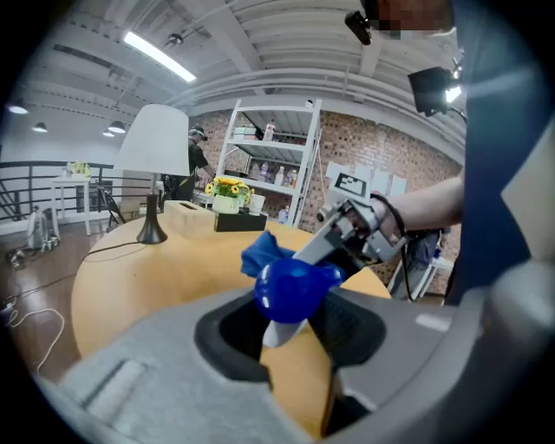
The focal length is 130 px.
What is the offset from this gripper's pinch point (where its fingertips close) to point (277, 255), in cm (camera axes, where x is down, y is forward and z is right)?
(-0.9, 5.0, -1.5)

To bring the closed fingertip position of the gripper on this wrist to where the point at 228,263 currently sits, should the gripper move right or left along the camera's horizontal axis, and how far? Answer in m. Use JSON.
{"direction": "left", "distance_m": 0.153}

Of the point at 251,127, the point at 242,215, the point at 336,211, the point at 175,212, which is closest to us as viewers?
the point at 336,211

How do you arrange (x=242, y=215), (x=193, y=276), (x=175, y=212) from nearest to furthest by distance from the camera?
(x=193, y=276) < (x=175, y=212) < (x=242, y=215)

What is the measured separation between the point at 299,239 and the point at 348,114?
6.217 feet

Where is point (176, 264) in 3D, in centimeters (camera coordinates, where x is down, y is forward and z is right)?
(10.5, 24.3, -24.7)

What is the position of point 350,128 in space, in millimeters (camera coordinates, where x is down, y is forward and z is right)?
(-1236, 1450, 907)

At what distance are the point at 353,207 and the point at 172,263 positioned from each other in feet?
1.255

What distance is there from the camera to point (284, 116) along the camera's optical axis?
123.0 cm

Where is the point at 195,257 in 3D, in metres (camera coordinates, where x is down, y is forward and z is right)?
(0.098, 0.298, -0.230)

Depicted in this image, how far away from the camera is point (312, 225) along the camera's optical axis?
1732mm

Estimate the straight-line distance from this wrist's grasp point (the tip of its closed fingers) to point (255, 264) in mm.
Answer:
64

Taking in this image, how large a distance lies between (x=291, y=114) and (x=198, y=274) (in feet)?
5.082

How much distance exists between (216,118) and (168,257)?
109.65 inches

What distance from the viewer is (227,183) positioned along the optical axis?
541mm

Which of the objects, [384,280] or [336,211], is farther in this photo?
[384,280]

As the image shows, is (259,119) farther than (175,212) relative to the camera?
Yes

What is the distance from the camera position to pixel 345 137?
148.7 centimetres

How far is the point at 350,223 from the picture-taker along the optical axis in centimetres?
17.5

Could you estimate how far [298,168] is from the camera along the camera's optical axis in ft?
5.491

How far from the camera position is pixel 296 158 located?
1448mm

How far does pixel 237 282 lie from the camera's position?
260 millimetres

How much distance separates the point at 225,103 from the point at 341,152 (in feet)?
7.367

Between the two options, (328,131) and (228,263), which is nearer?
(228,263)

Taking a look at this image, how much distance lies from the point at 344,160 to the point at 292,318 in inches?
73.20

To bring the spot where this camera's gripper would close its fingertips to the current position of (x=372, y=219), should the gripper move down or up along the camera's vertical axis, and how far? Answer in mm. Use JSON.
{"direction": "up", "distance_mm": 53}

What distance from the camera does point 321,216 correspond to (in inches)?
9.31
